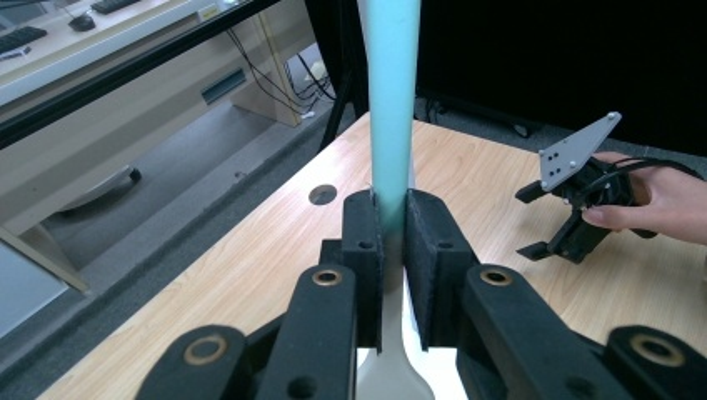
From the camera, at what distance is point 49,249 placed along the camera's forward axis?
1381mm

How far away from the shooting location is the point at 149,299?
127.7 centimetres

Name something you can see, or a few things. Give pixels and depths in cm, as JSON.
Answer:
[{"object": "teal-handled spatula", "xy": [392, 125], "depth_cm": 8.5}]

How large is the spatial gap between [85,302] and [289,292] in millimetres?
1184

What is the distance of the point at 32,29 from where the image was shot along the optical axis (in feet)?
4.024

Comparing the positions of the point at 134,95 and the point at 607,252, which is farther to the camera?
the point at 134,95

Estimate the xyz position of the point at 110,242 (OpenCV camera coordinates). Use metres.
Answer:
(-1.003, 0.174, 1.483)

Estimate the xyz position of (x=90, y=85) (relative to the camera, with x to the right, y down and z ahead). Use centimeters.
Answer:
(-62.6, -27.3, 85.4)

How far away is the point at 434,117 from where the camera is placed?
1.716 m

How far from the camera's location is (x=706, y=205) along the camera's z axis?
313 millimetres

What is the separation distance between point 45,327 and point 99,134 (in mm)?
683

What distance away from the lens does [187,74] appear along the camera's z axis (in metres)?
1.338

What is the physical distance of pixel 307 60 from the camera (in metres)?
2.164

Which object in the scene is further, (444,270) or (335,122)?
(335,122)

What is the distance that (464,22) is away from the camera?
1311 mm

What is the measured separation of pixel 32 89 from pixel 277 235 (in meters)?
0.980

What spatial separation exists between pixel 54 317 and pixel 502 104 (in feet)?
6.025

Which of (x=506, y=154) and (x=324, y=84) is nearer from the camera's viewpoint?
(x=506, y=154)
